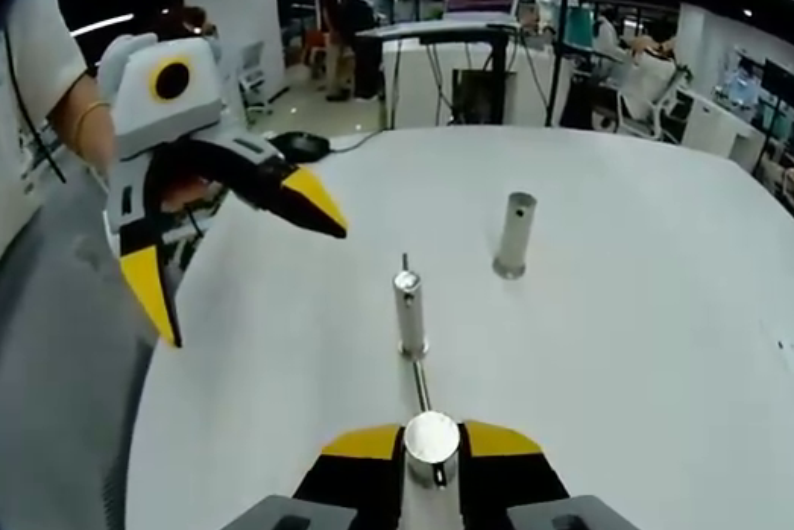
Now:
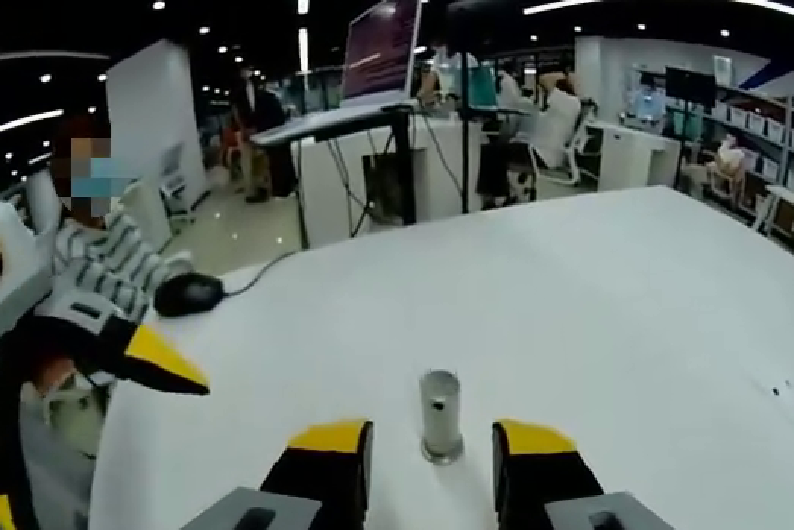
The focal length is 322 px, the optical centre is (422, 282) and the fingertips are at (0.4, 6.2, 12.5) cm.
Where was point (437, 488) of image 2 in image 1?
[502, 297]
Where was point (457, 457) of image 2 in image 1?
[520, 278]
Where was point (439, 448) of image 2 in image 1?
[509, 264]
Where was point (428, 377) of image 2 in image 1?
[516, 196]
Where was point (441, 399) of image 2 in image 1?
[523, 208]
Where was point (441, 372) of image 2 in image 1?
[525, 196]
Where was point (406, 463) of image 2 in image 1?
[476, 278]
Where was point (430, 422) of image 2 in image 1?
[507, 234]
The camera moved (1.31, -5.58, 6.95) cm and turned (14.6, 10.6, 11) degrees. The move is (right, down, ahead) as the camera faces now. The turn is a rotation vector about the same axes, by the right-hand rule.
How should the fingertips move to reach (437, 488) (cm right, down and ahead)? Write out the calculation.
Same point in image 1: (502, 297)
Lens distortion: too large to triangulate
Depth by eye ≈ 15.6 cm
Right of the camera ≈ 0.9 cm
Down from the camera ≈ 11.7 cm
From the fingertips = (right, down, depth) - fingertips = (0.9, 11.7, 15.6) - (0.4, 6.2, 12.5) = (0.5, 5.5, 3.1) cm
Between the fingers? no
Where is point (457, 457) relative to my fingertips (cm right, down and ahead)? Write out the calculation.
Same point in image 1: (520, 278)
Lens distortion: too large to triangulate
Depth by eye ≈ 17.3 cm
Right of the camera ≈ 2.1 cm
Down from the camera ≈ 10.6 cm
From the fingertips = (right, down, depth) - fingertips = (2.1, 10.6, 17.3) - (0.4, 6.2, 12.5) = (1.7, 4.4, 4.8) cm
Between the fingers? no
